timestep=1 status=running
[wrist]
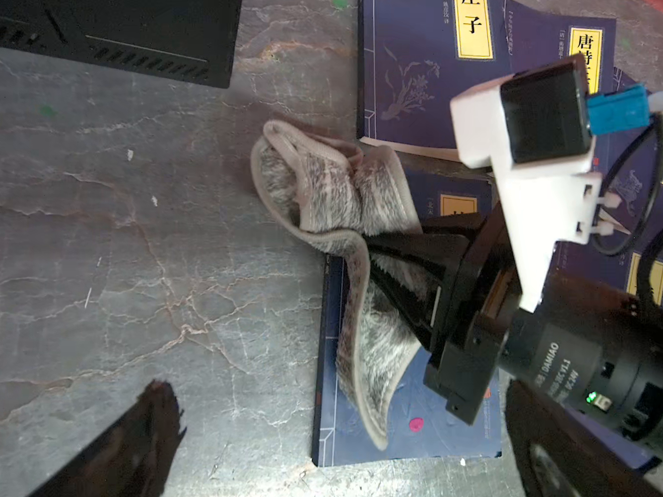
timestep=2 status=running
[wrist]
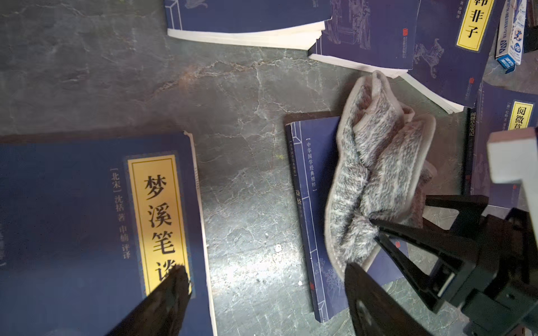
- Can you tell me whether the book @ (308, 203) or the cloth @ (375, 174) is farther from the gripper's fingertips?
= cloth
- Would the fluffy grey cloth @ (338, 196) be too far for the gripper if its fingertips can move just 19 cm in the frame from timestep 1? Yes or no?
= No.
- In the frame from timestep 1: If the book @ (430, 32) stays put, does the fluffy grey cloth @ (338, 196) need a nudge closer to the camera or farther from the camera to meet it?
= farther
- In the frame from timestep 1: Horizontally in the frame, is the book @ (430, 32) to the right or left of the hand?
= right
